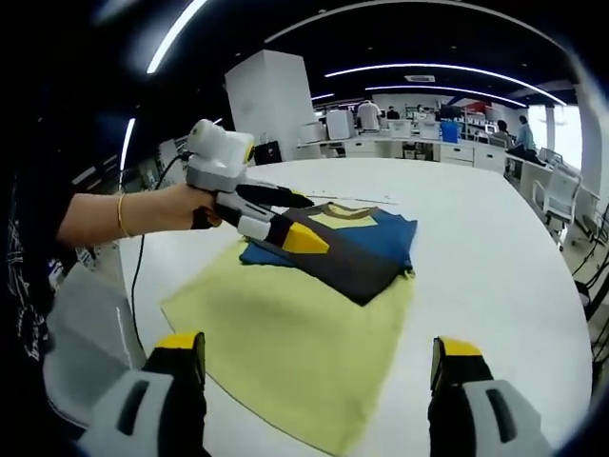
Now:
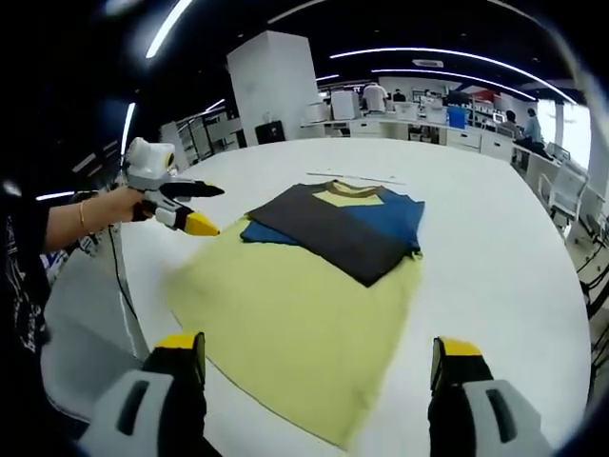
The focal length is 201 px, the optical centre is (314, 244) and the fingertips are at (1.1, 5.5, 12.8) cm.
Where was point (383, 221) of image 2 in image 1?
[377, 241]
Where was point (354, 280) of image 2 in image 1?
[349, 300]
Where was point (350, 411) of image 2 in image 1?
[347, 423]
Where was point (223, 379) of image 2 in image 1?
[222, 394]
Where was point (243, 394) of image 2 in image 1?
[242, 408]
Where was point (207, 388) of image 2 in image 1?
[207, 391]
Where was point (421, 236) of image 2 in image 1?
[413, 254]
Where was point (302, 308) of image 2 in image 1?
[299, 328]
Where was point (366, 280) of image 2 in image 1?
[361, 299]
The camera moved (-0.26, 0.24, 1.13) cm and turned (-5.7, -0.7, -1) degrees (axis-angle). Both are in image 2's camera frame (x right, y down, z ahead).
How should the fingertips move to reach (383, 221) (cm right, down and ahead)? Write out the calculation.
In image 1: (377, 241)
Lens distortion: small
Corrected for the turn = (377, 241) rotated by (5.7, 0.7, 1) degrees = (380, 222)
Shift in x = 380 − 383 = -3 px, too small to triangulate
Depth by eye ≈ 31.6 cm
Right of the camera ≈ 11.4 cm
Down from the camera ≈ -3.8 cm
Offset = (right, down, depth) − fingertips = (11.4, -3.8, 31.6) − (1.1, 5.5, 12.8) = (10.3, -9.3, 18.8) cm
Between the fingers? no
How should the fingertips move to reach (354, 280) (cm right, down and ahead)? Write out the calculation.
In image 1: (349, 300)
Lens distortion: small
Corrected for the turn = (349, 300) rotated by (5.7, 0.7, 1) degrees = (350, 280)
Shift in x = 350 − 354 = -4 px, too small to triangulate
Depth by eye ≈ 23.9 cm
Right of the camera = (x − centre x) × depth ÷ focal length = (354 − 314) × 23.9 ÷ 201 = 4.8 cm
Down from the camera = (y − centre y) × depth ÷ focal length = (280 − 244) × 23.9 ÷ 201 = 4.3 cm
Offset = (right, down, depth) − fingertips = (4.8, 4.3, 23.9) − (1.1, 5.5, 12.8) = (3.7, -1.2, 11.1) cm
Between the fingers? no
